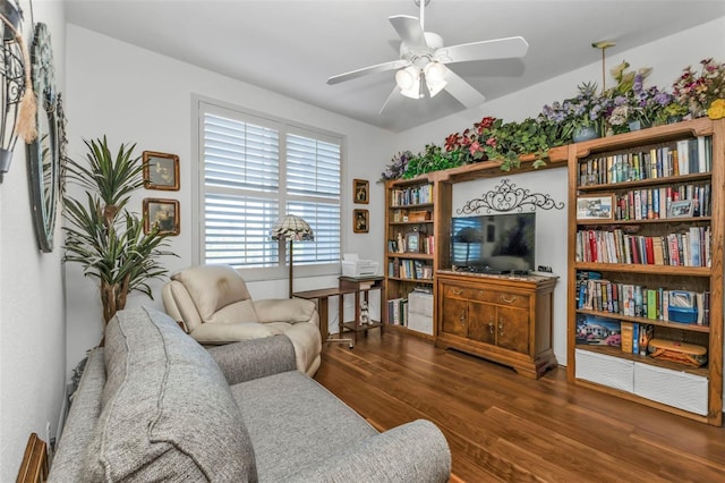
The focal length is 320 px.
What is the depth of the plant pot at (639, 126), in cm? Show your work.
Edge pixels: (628, 128), (650, 123)
Physical size ≈ 16.7 cm
Size in the image = √((650 − 628)² + (128 − 123)²) = 23 px
Distance = focal length × physical size / size in the image = 320 × 16.7 / 23 = 232.3 cm
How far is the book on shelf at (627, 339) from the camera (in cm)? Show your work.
Edge pixels: (627, 321), (626, 353)
Physical size ≈ 24.7 cm
Size in the image = √((627 − 626)² + (353 − 321)²) = 32 px
Distance = focal length × physical size / size in the image = 320 × 24.7 / 32 = 247.0 cm
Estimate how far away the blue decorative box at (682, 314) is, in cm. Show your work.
Edge pixels: (668, 314), (697, 316)
Physical size ≈ 20.6 cm
Size in the image = √((697 − 668)² + (316 − 314)²) = 29 px
Distance = focal length × physical size / size in the image = 320 × 20.6 / 29 = 227.3 cm
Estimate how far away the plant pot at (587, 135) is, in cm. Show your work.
Edge pixels: (572, 137), (598, 131)
Physical size ≈ 22.1 cm
Size in the image = √((598 − 572)² + (137 − 131)²) = 27 px
Distance = focal length × physical size / size in the image = 320 × 22.1 / 27 = 261.9 cm
